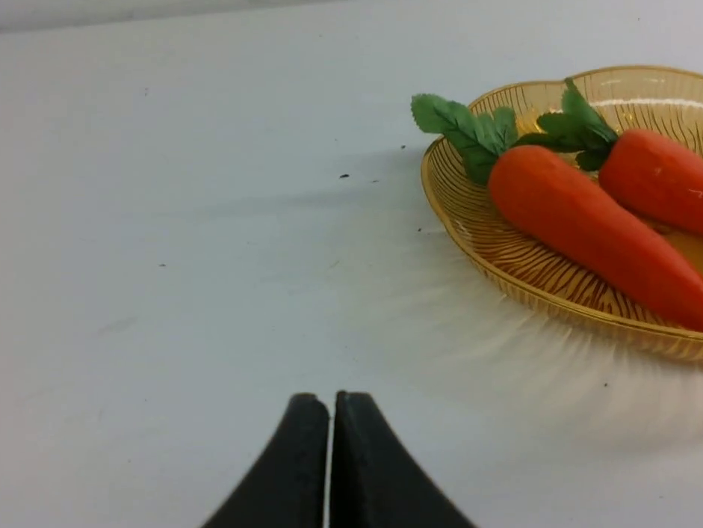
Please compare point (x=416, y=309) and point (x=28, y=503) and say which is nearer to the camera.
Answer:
Point (x=28, y=503)
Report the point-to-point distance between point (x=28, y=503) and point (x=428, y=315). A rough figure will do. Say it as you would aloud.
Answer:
Nineteen centimetres
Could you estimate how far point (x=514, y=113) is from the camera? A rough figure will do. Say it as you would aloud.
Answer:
Forty-two centimetres
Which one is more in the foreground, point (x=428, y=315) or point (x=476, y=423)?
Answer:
Point (x=476, y=423)
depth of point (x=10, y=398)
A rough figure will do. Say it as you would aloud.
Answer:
Twenty-nine centimetres
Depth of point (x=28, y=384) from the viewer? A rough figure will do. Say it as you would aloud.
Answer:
Thirty centimetres
